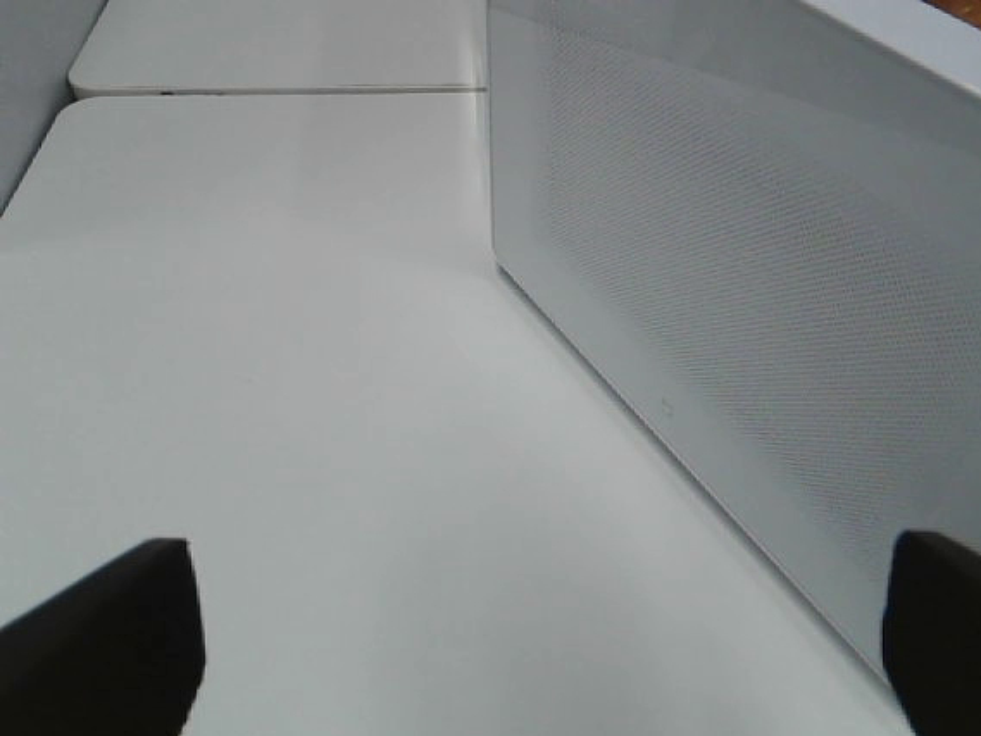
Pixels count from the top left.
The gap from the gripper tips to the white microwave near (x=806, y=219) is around 0.209 meters.
